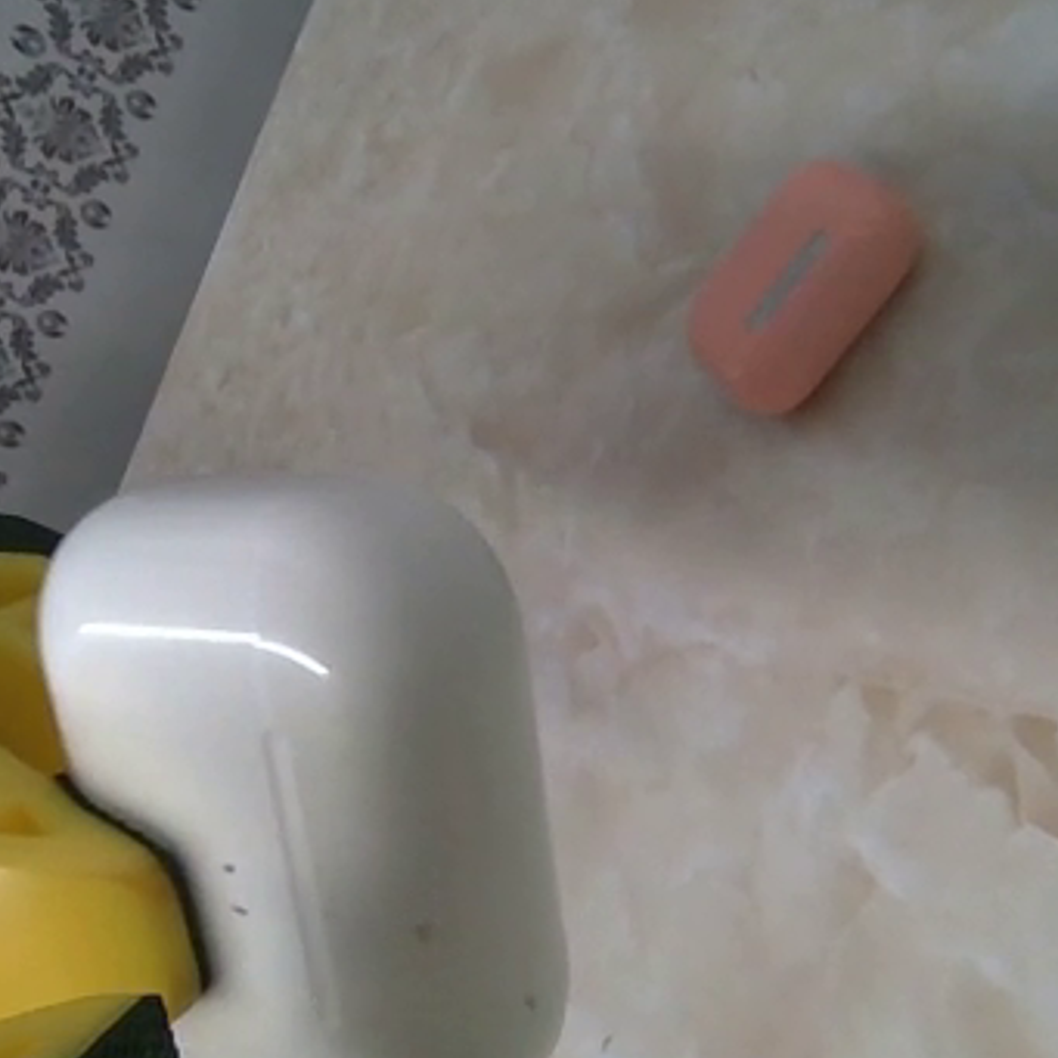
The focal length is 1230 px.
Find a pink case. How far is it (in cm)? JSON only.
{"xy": [836, 240], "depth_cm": 27.4}
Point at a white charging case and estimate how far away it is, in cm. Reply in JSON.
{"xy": [290, 662], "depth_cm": 9.1}
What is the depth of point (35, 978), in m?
0.098
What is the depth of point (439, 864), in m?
0.098
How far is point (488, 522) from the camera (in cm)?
37.5
